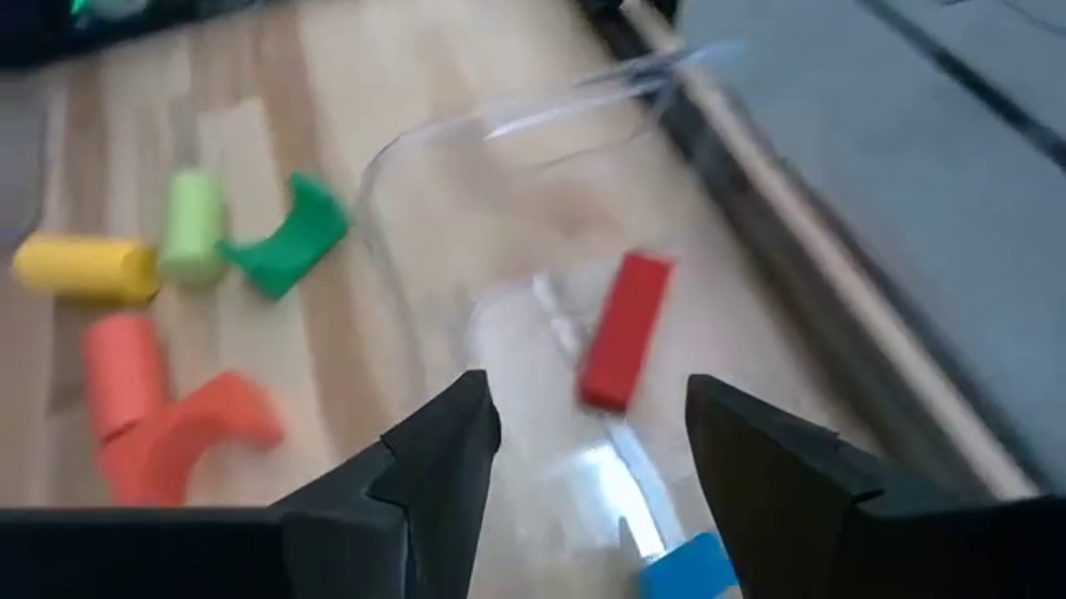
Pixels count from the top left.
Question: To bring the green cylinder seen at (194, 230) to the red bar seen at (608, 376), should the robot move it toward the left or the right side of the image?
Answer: right

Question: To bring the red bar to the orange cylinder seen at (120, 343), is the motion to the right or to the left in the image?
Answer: left

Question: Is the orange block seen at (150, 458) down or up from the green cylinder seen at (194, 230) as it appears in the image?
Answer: down

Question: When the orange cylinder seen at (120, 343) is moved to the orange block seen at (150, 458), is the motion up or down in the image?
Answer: down

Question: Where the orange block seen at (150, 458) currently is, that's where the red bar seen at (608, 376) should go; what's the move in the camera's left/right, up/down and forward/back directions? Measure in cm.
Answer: left 19.2 centimeters / down 3.2 centimeters / back 1.7 centimeters

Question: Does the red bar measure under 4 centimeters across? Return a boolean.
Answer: true

